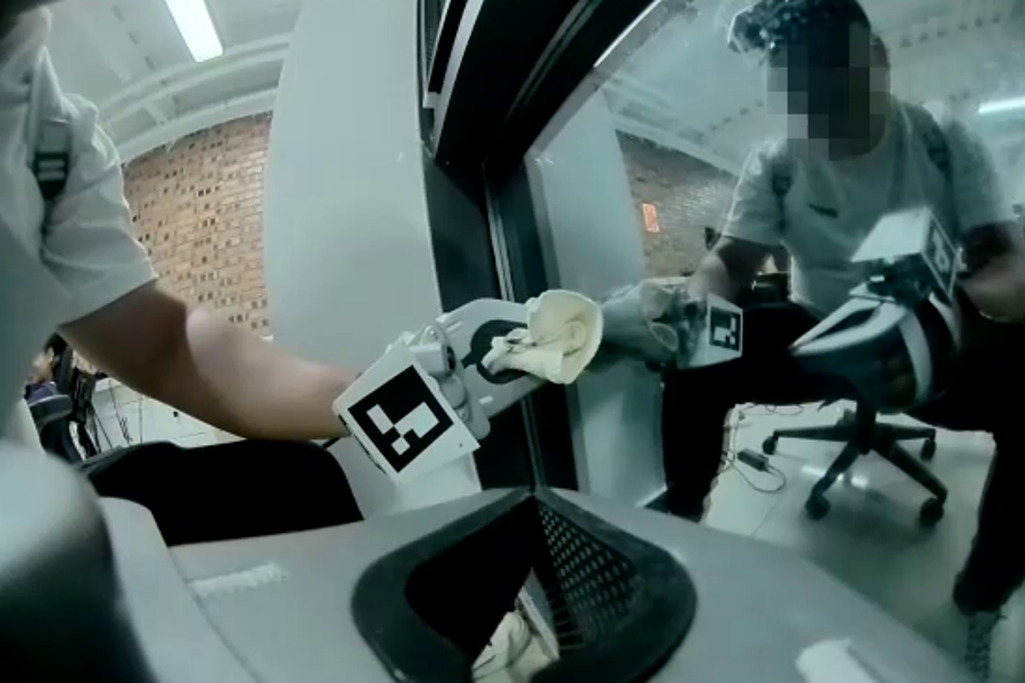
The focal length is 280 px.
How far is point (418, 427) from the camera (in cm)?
16.5
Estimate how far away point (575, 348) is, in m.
0.222
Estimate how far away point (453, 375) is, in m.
0.198
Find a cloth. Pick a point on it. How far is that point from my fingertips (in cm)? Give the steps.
Where the fingertips would meet: pixel (517, 475), depth ~ 10.7 cm
Cloth: pixel (554, 334), depth ~ 22.6 cm
Forward = object depth - fingertip depth = 22.6 - 10.7 = 11.9 cm
Right of the fingertips ~ 2.3 cm
Down from the fingertips ~ -6.0 cm
Straight-line distance = sqrt(forward**2 + right**2 + down**2) = sqrt(11.9**2 + 2.3**2 + (-6.0)**2) = 13.5 cm
